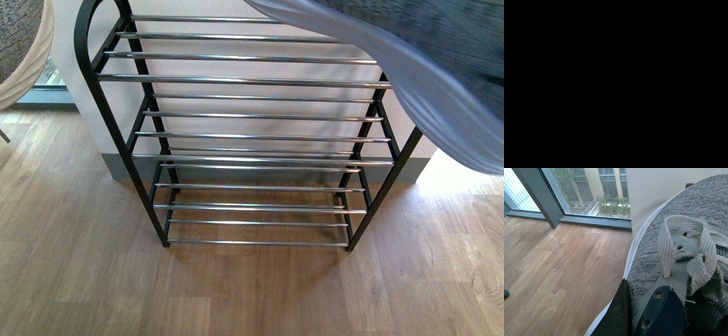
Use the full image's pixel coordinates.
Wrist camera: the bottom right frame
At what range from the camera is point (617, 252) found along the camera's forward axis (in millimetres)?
1037

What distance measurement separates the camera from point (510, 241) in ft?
4.514

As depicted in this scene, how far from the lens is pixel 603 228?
4.152 ft

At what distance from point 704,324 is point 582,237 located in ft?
4.003

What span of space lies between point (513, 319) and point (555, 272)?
366 mm

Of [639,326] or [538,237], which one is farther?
[538,237]

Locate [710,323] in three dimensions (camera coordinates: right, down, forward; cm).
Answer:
(4.5, 3.3, 6.6)

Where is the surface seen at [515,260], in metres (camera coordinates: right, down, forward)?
(-0.854, 0.053, 1.179)

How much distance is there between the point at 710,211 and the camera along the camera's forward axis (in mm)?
112

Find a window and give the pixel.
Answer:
(592,189)

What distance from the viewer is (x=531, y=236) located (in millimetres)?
1374

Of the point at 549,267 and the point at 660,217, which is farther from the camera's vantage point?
the point at 549,267

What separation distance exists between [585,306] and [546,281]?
36.9 centimetres

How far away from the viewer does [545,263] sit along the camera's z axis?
1090 millimetres

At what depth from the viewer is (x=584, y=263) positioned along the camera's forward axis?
1017mm

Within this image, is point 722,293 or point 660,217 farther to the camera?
point 660,217

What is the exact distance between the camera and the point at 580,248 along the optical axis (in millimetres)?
1130

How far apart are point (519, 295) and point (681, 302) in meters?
1.152
